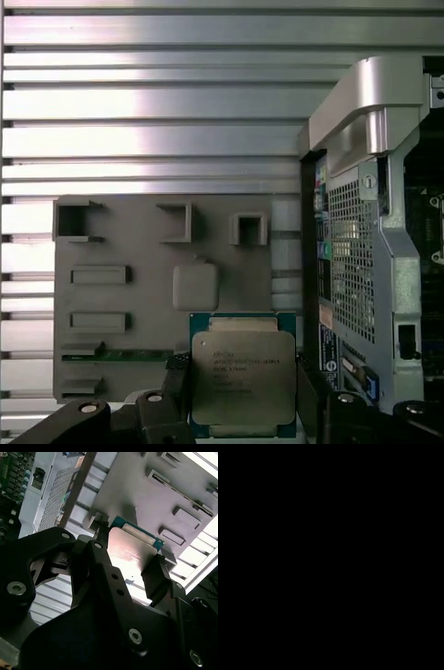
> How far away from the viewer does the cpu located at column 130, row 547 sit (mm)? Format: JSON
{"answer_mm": 149}
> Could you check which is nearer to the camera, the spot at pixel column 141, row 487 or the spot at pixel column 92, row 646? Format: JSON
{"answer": "spot at pixel column 92, row 646"}
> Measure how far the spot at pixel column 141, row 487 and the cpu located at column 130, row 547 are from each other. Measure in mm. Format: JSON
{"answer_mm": 220}
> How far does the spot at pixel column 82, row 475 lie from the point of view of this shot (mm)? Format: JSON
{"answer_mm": 313}
